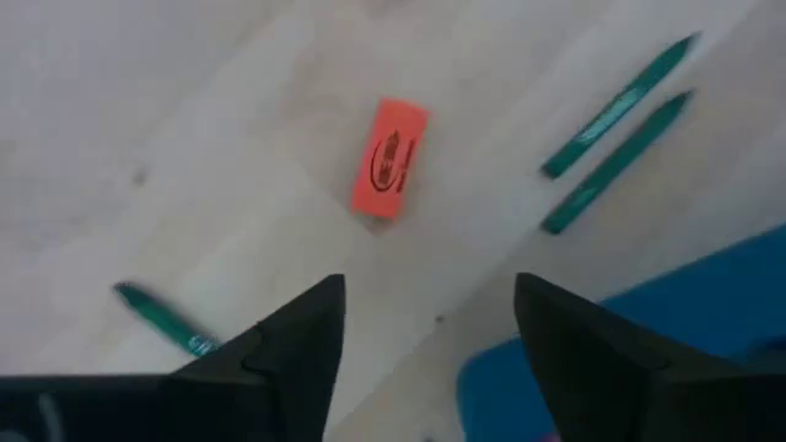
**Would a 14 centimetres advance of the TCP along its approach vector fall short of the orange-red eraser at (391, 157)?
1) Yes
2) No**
2)

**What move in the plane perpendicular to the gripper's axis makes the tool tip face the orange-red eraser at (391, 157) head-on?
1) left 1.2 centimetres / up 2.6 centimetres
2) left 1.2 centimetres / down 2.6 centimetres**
1)

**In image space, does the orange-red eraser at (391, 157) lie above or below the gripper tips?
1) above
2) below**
1)

